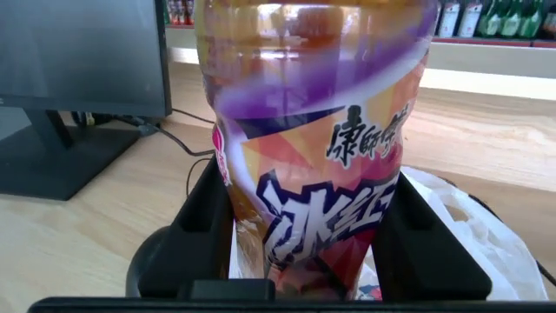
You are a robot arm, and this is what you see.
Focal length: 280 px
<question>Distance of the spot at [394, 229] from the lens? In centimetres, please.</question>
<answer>8.0 cm</answer>
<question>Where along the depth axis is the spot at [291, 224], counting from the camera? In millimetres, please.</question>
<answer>77 mm</answer>
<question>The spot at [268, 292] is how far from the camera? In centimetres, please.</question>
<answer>6.1 cm</answer>
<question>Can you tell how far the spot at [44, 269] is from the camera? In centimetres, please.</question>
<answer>30.4 cm</answer>
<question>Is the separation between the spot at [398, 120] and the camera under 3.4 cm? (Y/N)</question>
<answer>N</answer>
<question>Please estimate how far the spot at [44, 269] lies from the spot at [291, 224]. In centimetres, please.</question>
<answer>35.0 cm</answer>
